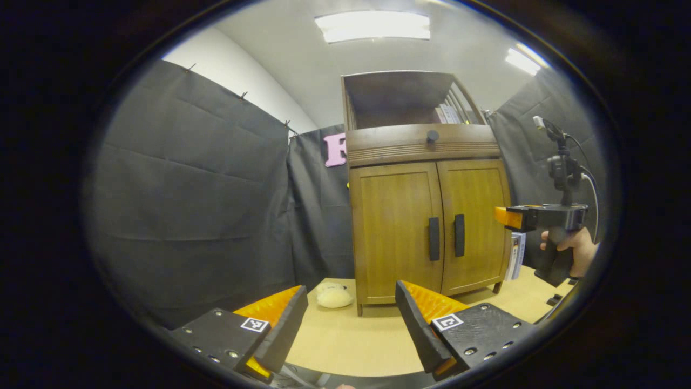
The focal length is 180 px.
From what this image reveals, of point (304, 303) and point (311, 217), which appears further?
point (311, 217)

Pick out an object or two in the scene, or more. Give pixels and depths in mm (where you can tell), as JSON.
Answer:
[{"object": "light wooden table", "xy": [345, 346]}, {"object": "wooden shoe cabinet", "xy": [426, 216], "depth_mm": 534}]

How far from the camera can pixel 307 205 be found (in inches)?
59.02

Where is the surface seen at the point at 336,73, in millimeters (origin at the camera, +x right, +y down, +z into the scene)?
(-132, -2159, 2037)

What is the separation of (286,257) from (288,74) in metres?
2.91

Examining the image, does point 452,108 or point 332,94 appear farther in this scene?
point 332,94

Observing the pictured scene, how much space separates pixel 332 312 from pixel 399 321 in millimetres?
304

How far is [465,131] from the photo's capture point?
0.50m

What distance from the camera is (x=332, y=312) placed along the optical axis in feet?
2.03

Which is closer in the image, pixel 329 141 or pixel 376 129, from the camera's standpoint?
pixel 376 129

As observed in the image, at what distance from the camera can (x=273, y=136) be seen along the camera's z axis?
5.005ft

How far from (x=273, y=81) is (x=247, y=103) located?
137.3cm

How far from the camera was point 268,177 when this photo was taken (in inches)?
53.93

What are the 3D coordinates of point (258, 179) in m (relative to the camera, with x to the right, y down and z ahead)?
(-0.691, -0.160, 1.257)

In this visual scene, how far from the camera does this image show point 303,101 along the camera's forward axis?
267.7cm

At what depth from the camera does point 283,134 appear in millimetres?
1718

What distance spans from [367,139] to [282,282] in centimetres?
131.4

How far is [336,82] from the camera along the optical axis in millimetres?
2230
